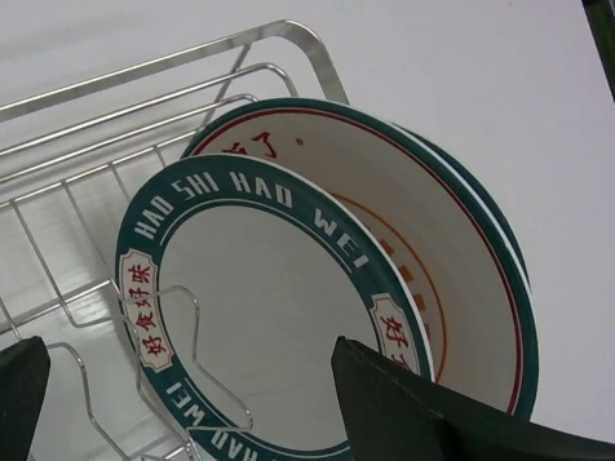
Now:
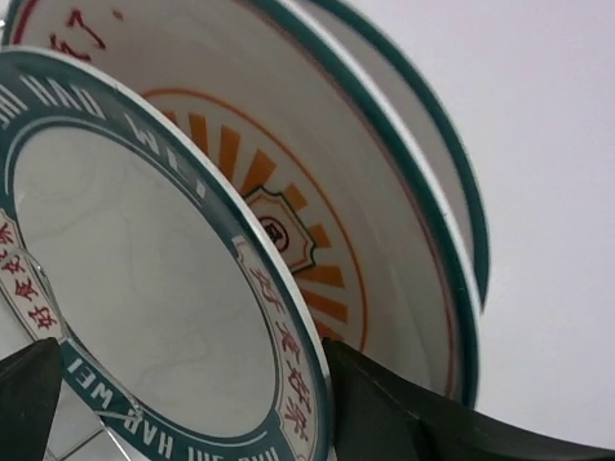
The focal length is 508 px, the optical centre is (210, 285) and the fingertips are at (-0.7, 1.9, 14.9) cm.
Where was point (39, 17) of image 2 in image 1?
[233, 131]
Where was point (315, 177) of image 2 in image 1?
[422, 260]
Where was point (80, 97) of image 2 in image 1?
[278, 191]
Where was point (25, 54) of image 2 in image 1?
[246, 160]
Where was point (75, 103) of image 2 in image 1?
[268, 194]
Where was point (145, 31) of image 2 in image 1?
[317, 154]
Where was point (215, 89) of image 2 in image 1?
[360, 197]
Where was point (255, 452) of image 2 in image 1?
out of view
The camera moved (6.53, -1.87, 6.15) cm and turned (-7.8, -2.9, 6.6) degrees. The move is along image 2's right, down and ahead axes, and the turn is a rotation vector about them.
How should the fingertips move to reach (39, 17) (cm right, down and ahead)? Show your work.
In image 1: (233, 131)
Lens distortion: small
Corrected for the turn = (233, 131) rotated by (7.8, 2.9, -6.6) degrees = (238, 48)
Shift in x = 238 - 39 = 199 px
Pixels from centre = 238 - 210 = 28 px
Depth = (focal length * move right - pixels from centre * move ahead) / shift = (508 * 6.53 - 28 * 6.15) / 199 = (3317.24 - 172.2) / 199 = 3145.04 / 199 = 15.8 cm
Right of the camera ~ -5.4 cm
Down from the camera ~ -8.5 cm
From the fingertips = (right, down, depth) - fingertips = (-5.4, -8.5, 15.8) - (-0.7, 1.9, 14.9) = (-4.7, -10.4, 0.9) cm
Between the fingers? no
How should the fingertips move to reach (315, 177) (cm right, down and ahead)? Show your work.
In image 1: (422, 260)
Lens distortion: small
Corrected for the turn = (422, 260) rotated by (7.8, 2.9, -6.6) degrees = (449, 162)
Shift in x = 449 - 315 = 134 px
Pixels from centre = 449 - 210 = 239 px
Depth = (focal length * move right - pixels from centre * move ahead) / shift = (508 * 6.53 - 239 * 6.15) / 134 = (3317.24 - 1469.85) / 134 = 1847.39 / 134 = 13.8 cm
Right of the camera = (x - centre x) * depth / focal length = (315 - 210) * 13.8 / 508 = 2.9 cm
Down from the camera = (y - centre y) * depth / focal length = (177 - 285) * 13.8 / 508 = -2.9 cm
From the fingertips = (right, down, depth) - fingertips = (2.9, -2.9, 13.8) - (-0.7, 1.9, 14.9) = (3.6, -4.8, -1.1) cm
Between the fingers? no
